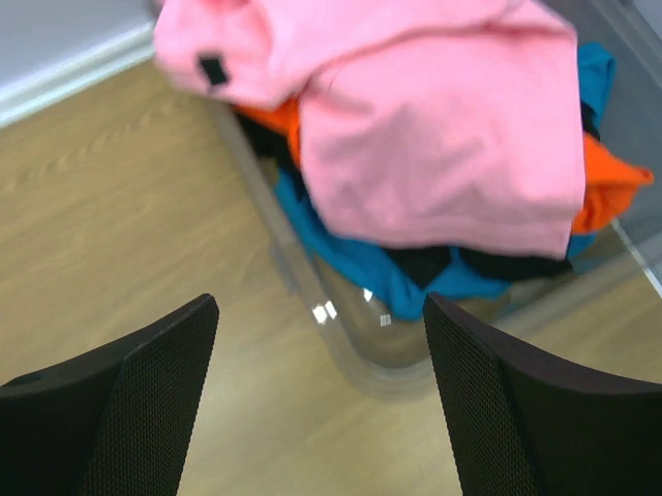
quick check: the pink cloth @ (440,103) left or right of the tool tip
Right.
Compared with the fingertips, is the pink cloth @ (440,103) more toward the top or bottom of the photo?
Top.
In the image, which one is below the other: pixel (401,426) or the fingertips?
Pixel (401,426).
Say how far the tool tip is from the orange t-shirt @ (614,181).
7.7in.
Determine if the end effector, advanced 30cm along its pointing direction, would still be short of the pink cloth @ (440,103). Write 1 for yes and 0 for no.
0
